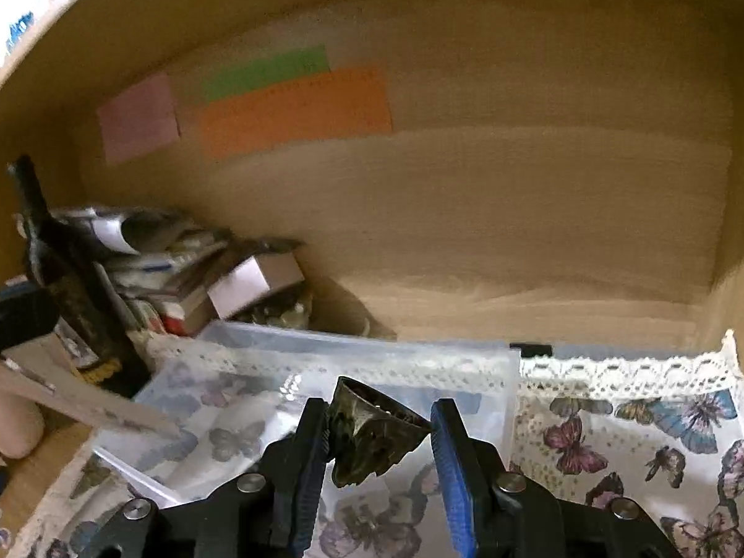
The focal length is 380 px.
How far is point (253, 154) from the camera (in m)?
0.34
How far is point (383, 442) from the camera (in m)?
0.10
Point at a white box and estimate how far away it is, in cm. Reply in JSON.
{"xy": [261, 275], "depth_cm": 33.2}
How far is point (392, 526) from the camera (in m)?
0.22
